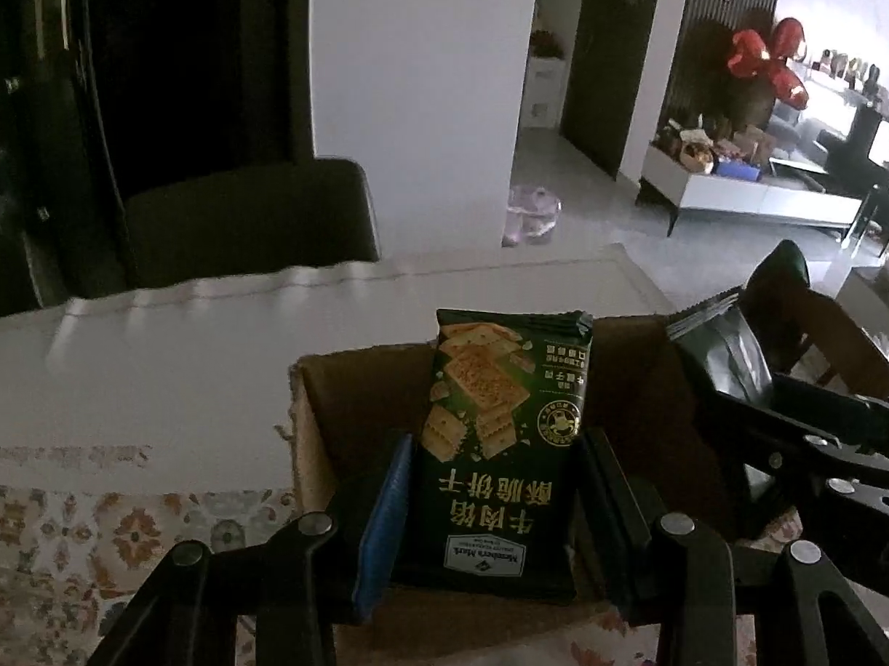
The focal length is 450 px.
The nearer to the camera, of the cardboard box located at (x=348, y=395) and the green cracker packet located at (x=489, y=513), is the green cracker packet.
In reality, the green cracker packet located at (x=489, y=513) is 4.0 centimetres wide.
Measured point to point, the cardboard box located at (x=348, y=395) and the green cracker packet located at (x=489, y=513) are 14.5 centimetres apart.
